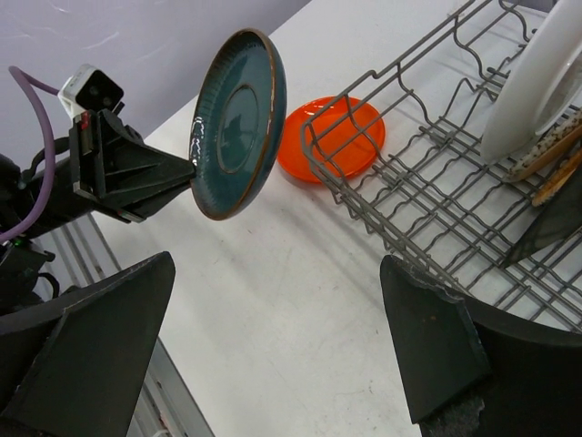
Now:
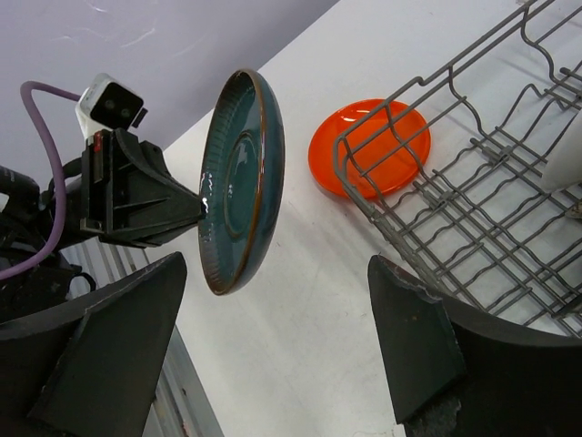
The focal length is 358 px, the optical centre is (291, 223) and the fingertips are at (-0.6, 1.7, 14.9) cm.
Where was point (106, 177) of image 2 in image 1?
[96, 149]
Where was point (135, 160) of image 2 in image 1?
[125, 134]
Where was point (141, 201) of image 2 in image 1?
[132, 168]
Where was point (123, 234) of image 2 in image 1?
[115, 197]
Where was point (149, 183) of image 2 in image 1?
[138, 153]
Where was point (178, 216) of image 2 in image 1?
[171, 175]
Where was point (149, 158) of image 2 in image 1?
[134, 138]
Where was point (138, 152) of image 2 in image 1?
[124, 131]
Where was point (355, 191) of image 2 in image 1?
[324, 169]
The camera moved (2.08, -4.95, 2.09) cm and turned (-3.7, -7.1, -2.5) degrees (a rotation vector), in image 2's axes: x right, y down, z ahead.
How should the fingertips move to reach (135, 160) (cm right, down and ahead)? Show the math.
Same point in image 1: (125, 134)
Lens distortion: small
With the camera's turn undone = (125, 134) rotated by (3.7, 7.1, 2.5) degrees = (178, 108)
Shift in y = 108 − 160 = -52 px
Pixels from centre = 108 − 223 = -115 px
Depth = (focal length × move down − pixels from centre × move ahead) ÷ shift = (358 × (-4.95) − (-115) × 2.09) ÷ (-52) = (-1772.1 − (-240.35)) ÷ (-52) = -1531.75 ÷ (-52) = 29.5 cm
Right of the camera = (x − centre x) × depth ÷ focal length = (135 − 291) × 29.5 ÷ 358 = -12.9 cm
Down from the camera = (y − centre y) × depth ÷ focal length = (160 − 223) × 29.5 ÷ 358 = -5.2 cm
Offset = (right, down, depth) − fingertips = (-12.9, -5.2, 29.5) − (-0.6, 1.7, 14.9) = (-12.3, -6.9, 14.6) cm
Between the fingers? no
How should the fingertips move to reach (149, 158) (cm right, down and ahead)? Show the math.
Same point in image 1: (134, 138)
Lens distortion: small
With the camera's turn undone = (134, 138) rotated by (3.7, 7.1, 2.5) degrees = (186, 112)
Shift in y = 112 − 158 = -46 px
Pixels from centre = 112 − 223 = -111 px
Depth = (focal length × move down − pixels from centre × move ahead) ÷ shift = (358 × (-4.95) − (-111) × 2.09) ÷ (-46) = (-1772.1 − (-231.99)) ÷ (-46) = -1540.11 ÷ (-46) = 33.5 cm
Right of the camera = (x − centre x) × depth ÷ focal length = (149 − 291) × 33.5 ÷ 358 = -13.3 cm
Down from the camera = (y − centre y) × depth ÷ focal length = (158 − 223) × 33.5 ÷ 358 = -6.1 cm
Offset = (right, down, depth) − fingertips = (-13.3, -6.1, 33.5) − (-0.6, 1.7, 14.9) = (-12.7, -7.8, 18.6) cm
Between the fingers? no
